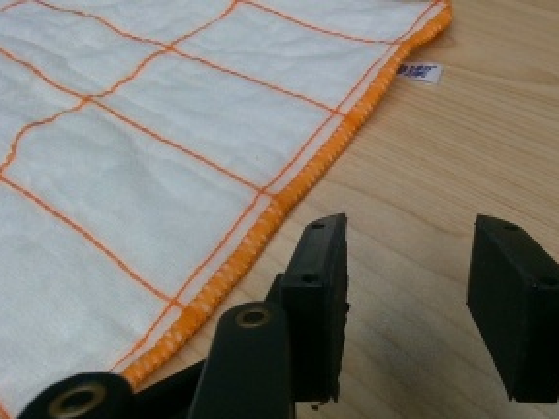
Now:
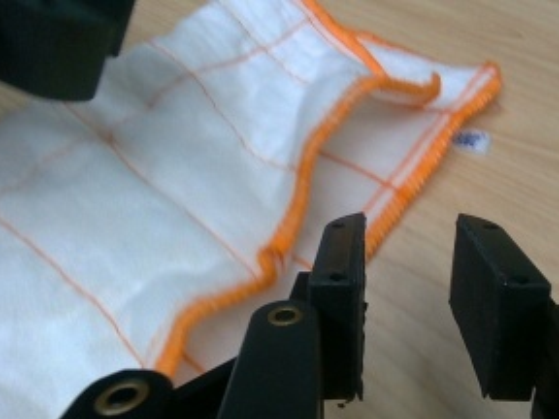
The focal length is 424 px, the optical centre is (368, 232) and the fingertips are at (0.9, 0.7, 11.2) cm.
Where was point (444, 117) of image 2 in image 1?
[392, 47]
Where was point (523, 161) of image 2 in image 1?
[474, 88]
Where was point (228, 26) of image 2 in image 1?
out of view
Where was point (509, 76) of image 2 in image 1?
[460, 11]
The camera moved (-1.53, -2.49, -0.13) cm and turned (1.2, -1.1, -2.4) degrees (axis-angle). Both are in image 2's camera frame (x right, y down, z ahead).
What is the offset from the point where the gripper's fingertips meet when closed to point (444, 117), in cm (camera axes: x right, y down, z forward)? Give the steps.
In image 1: (392, 47)
Lens distortion: small
With the camera's turn undone = (392, 47) rotated by (-1.2, 1.1, 2.4) degrees = (407, 59)
Disparity in y = 59 − 117 = -58 px
Pixels from centre = 59 − 232 = -173 px
Depth = (focal length × move down − pixels from centre × move ahead) / disparity = (424 × (-2.49) − (-173) × (-0.13)) / (-58) = (-1055.76 − 22.49) / (-58) = -1078.25 / (-58) = 18.6 cm
Right of the camera = (x − centre x) × depth / focal length = (444 − 368) × 18.6 / 424 = 3.3 cm
Down from the camera = (y − centre y) × depth / focal length = (117 − 232) × 18.6 / 424 = -5.0 cm
From the fingertips = (right, down, depth) − fingertips = (3.3, -5.0, 18.6) − (0.9, 0.7, 11.2) = (2.4, -5.7, 7.4) cm
If I closed now, would that point be between the fingertips? no
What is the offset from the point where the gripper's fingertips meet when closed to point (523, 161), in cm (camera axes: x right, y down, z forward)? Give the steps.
In image 1: (474, 88)
Lens distortion: small
With the camera's turn undone = (474, 88) rotated by (-1.2, 1.1, 2.4) degrees = (488, 102)
Disparity in y = 102 − 161 = -59 px
Pixels from centre = 102 − 232 = -130 px
Depth = (focal length × move down − pixels from centre × move ahead) / disparity = (424 × (-2.49) − (-130) × (-0.13)) / (-59) = (-1055.76 − 16.9) / (-59) = -1072.66 / (-59) = 18.2 cm
Right of the camera = (x − centre x) × depth / focal length = (523 − 368) × 18.2 / 424 = 6.7 cm
Down from the camera = (y − centre y) × depth / focal length = (161 − 232) × 18.2 / 424 = -3.0 cm
From the fingertips = (right, down, depth) − fingertips = (6.7, -3.0, 18.2) − (0.9, 0.7, 11.2) = (5.8, -3.7, 7.0) cm
If I closed now, would that point be between the fingertips? no
